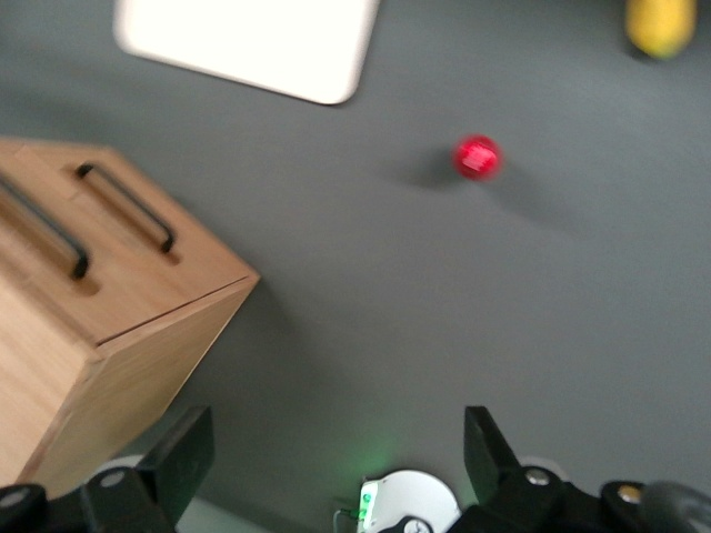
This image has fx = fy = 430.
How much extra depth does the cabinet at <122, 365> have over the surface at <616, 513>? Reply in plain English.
About 14.1 inches further away.

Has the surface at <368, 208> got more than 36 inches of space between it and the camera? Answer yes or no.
no

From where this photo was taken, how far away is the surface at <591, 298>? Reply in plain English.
23.1 inches.

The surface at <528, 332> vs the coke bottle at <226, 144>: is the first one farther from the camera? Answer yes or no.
I don't see the coke bottle anywhere in the frame.

